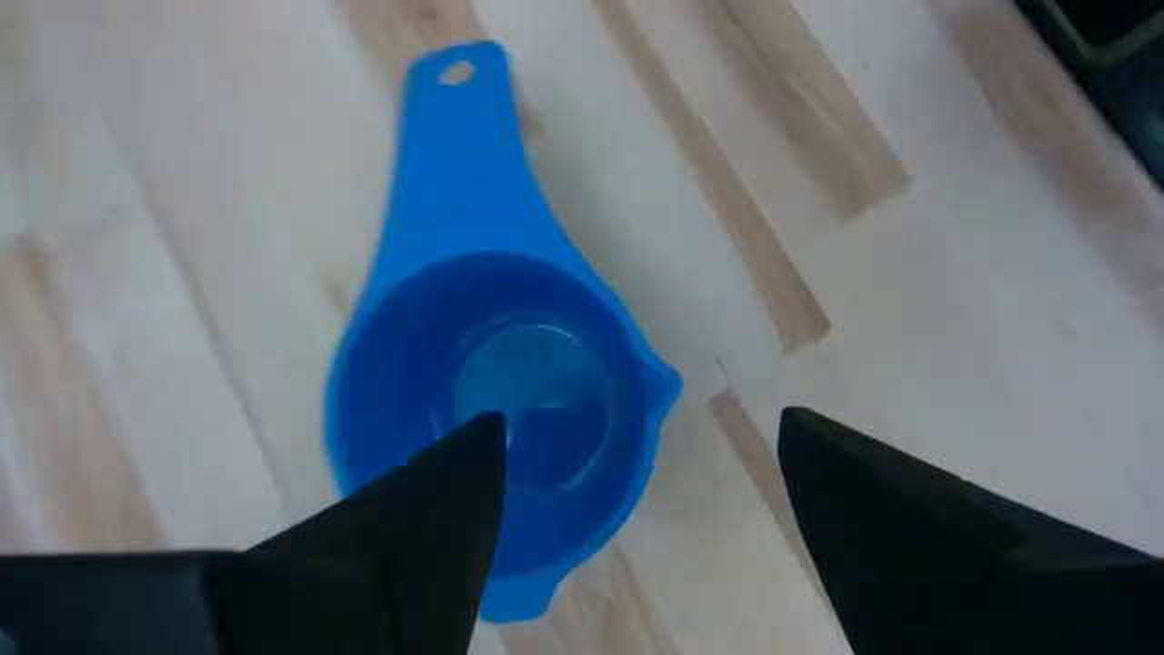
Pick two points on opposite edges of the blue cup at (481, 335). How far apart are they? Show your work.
Actual size ≈ 7.4 cm
Endpoints: (326, 420), (595, 275)
Apparent size = √((595 - 326)² + (420 - 275)²) = 306 px
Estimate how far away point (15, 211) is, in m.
0.216
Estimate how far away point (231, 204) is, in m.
0.205
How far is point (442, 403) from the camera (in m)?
0.179
